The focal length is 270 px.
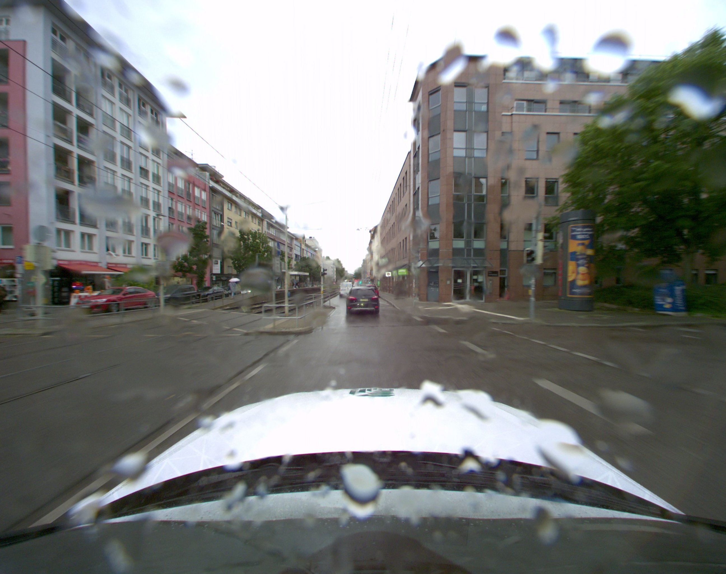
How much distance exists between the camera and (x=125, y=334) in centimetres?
914

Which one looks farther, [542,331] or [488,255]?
[488,255]

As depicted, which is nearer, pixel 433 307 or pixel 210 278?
pixel 433 307

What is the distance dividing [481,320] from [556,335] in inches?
137

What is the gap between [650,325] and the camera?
8649mm

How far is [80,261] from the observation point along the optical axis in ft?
69.2

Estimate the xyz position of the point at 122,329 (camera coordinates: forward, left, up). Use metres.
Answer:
(9.85, 8.89, -1.59)

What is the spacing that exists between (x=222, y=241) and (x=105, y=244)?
21.4m

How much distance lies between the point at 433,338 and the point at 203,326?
8880 mm

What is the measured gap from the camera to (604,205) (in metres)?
13.0

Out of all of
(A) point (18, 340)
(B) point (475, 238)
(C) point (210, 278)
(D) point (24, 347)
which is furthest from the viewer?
(C) point (210, 278)

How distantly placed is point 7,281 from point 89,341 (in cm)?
2091

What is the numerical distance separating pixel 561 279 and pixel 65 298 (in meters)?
34.8

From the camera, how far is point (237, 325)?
11027 mm

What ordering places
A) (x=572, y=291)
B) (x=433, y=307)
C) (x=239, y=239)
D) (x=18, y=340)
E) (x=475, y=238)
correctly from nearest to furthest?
(x=18, y=340) → (x=572, y=291) → (x=433, y=307) → (x=475, y=238) → (x=239, y=239)

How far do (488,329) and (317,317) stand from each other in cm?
773

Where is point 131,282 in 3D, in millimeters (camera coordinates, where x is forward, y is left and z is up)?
(21674, 18857, 217)

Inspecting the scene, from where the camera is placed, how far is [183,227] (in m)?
34.1

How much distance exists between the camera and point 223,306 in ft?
65.4

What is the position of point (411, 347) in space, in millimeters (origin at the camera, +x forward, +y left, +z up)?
(6741, -1073, -1514)

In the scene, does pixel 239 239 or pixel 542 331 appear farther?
pixel 239 239

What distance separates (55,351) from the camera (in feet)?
21.8

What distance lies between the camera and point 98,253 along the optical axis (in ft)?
74.2
